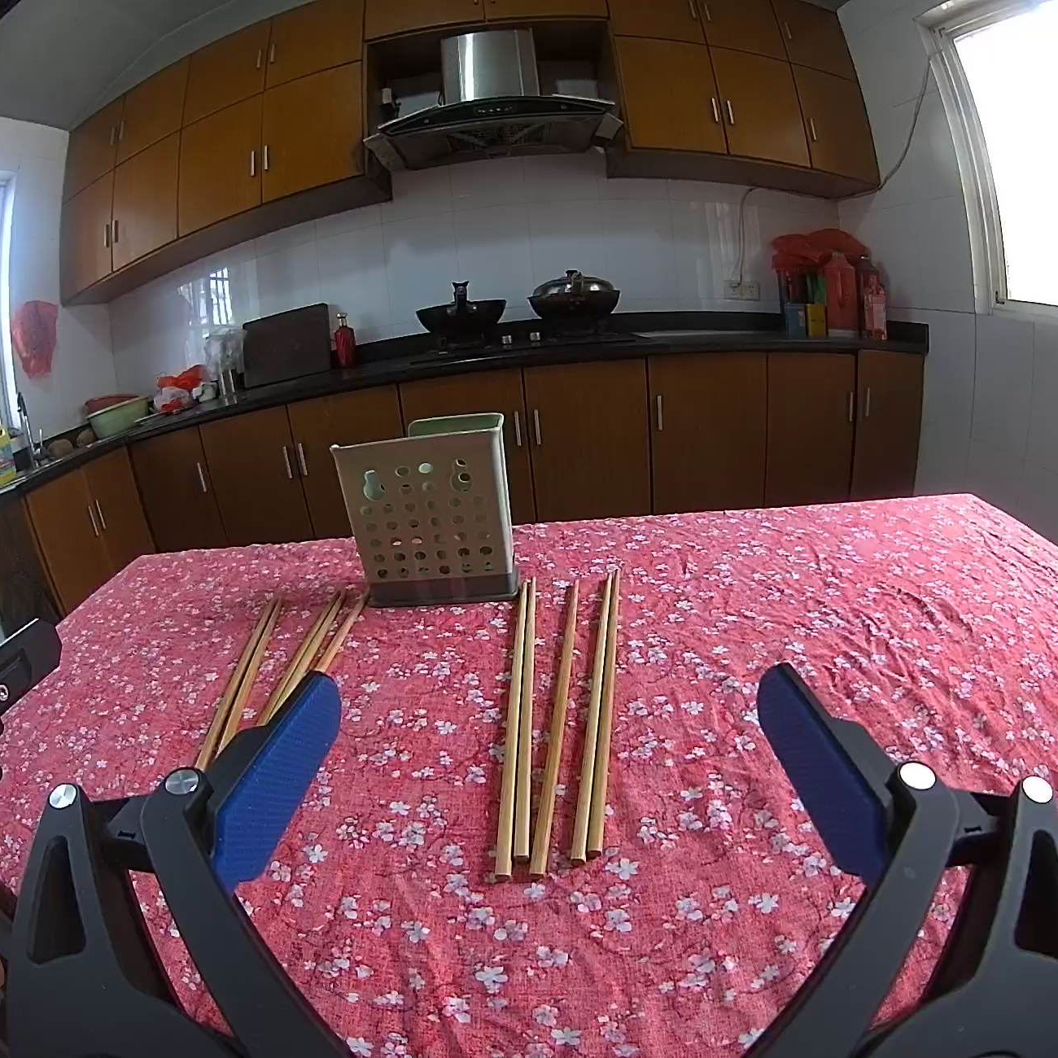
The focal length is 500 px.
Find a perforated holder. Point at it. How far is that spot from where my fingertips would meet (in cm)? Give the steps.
Where the fingertips would meet: at (554, 667), depth ≈ 12.9 cm
Perforated holder: at (426, 497), depth ≈ 37.8 cm
Forward = object depth − fingertip depth = 37.8 − 12.9 = 24.9 cm
Right of the fingertips ≈ -9.6 cm
Down from the fingertips ≈ -6.0 cm
Distance = √(forward² + right² + down²) = √(24.9² + (-9.6)² + (-6.0)²) = 27.4 cm
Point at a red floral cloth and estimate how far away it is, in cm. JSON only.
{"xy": [915, 644], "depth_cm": 29.0}
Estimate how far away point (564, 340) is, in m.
1.553
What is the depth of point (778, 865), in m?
0.172
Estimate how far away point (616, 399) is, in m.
1.502
